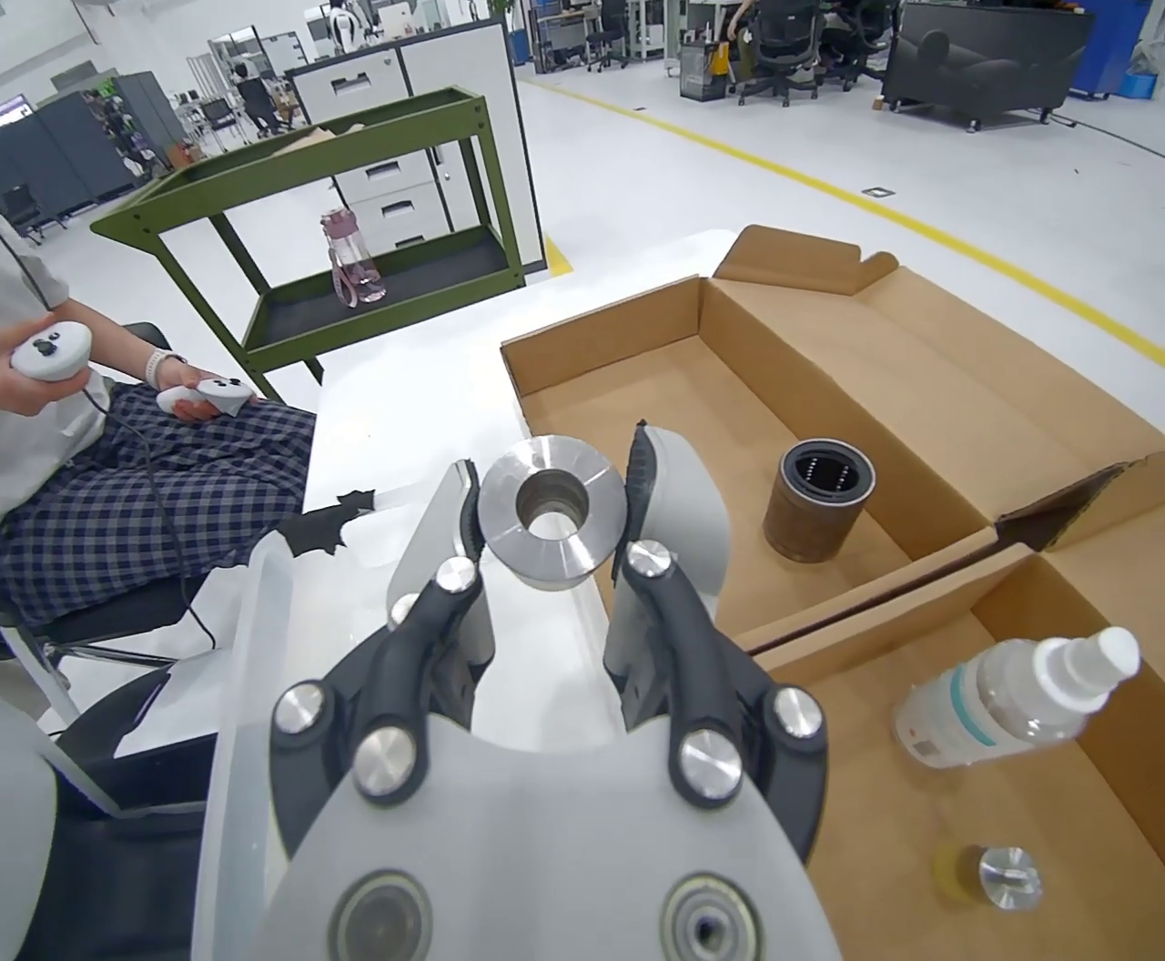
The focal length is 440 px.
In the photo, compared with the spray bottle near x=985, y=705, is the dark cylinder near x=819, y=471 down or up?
up
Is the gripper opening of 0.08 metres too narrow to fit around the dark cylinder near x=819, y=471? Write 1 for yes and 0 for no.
0
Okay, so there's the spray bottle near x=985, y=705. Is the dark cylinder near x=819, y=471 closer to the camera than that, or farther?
farther
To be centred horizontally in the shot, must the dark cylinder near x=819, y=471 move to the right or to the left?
left
